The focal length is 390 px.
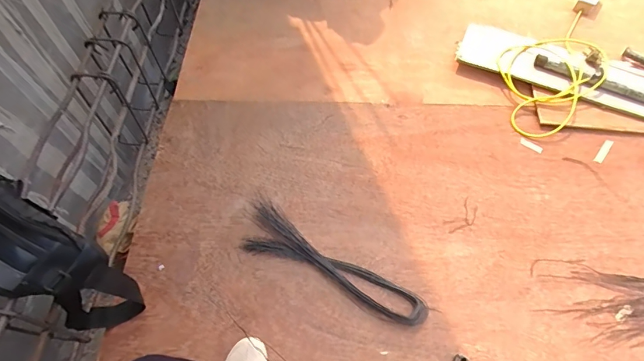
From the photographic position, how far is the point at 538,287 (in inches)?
33.32

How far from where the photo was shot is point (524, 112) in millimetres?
1102

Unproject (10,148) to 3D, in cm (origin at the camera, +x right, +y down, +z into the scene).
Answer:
(-64.3, -6.7, 79.5)

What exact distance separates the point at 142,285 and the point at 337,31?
98.4cm

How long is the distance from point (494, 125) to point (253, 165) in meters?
0.679

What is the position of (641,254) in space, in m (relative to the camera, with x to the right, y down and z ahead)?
(0.739, 0.171, 0.892)

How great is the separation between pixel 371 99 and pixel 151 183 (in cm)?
65.7

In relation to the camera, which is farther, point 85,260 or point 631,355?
point 631,355

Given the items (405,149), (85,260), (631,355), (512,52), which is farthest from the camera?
(512,52)

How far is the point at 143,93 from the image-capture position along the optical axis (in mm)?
1222

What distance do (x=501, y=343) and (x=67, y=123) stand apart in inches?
43.29

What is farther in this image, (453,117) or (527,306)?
(453,117)

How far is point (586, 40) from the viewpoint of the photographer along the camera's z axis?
4.137 feet

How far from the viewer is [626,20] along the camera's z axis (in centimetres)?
135.0

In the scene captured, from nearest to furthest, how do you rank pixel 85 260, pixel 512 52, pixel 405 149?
pixel 85 260 → pixel 405 149 → pixel 512 52

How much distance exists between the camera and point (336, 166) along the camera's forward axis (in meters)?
1.014

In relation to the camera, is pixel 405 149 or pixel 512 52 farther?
pixel 512 52

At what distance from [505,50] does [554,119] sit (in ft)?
0.909

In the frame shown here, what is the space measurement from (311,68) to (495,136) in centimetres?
57.5

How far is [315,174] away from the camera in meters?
1.000

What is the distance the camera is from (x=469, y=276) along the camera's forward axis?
85.8cm

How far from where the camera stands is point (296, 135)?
107.2 cm

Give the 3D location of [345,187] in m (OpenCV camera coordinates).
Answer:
(0.059, 0.017, 0.979)
